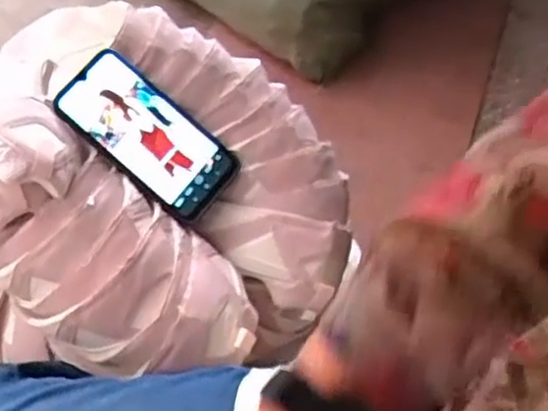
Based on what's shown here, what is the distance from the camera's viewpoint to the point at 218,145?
2.118 ft

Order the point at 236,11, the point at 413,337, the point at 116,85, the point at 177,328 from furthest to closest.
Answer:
the point at 236,11, the point at 116,85, the point at 177,328, the point at 413,337

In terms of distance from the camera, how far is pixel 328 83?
127.5 centimetres

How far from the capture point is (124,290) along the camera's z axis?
0.56m

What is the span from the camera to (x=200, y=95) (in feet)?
2.13

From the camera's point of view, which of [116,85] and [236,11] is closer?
[116,85]

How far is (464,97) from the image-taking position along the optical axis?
133.0 centimetres

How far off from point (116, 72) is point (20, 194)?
143 millimetres

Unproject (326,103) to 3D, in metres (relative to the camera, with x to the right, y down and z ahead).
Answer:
(0.093, -0.182, 1.261)

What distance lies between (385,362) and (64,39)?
578 mm

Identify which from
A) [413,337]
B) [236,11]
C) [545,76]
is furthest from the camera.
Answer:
[545,76]

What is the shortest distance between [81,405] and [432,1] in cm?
112.0

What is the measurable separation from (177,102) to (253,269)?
0.547 feet

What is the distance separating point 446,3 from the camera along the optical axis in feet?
4.53

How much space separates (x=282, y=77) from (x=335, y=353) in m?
1.02

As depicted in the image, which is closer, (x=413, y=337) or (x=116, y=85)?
(x=413, y=337)

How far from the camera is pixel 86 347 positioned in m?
0.59

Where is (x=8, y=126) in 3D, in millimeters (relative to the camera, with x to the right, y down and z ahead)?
(-214, -63, 551)

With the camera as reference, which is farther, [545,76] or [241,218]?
[545,76]

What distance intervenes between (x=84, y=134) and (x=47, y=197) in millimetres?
73

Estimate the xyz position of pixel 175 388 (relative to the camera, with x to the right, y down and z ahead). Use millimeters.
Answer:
(-64, 117, 474)

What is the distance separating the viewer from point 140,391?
47.1cm

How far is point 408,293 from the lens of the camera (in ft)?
1.08
